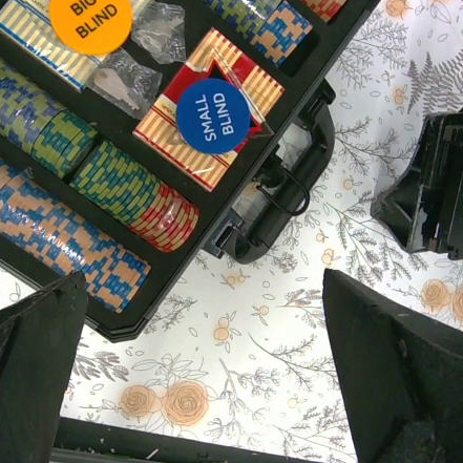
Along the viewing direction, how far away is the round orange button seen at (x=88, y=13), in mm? 245 mm
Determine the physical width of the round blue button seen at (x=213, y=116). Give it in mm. 49 mm
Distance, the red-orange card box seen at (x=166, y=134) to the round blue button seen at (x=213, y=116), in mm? 34 mm
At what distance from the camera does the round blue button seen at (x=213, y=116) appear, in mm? 264 mm
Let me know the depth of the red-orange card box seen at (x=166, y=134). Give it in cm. 27.2 cm
